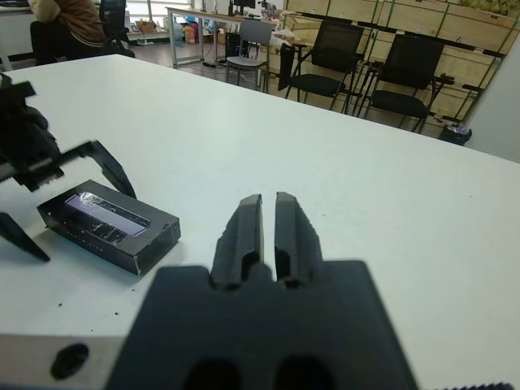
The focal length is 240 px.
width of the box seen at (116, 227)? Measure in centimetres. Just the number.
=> 6.4
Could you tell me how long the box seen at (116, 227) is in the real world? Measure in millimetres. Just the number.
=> 122
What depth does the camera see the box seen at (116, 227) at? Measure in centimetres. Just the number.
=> 21.3
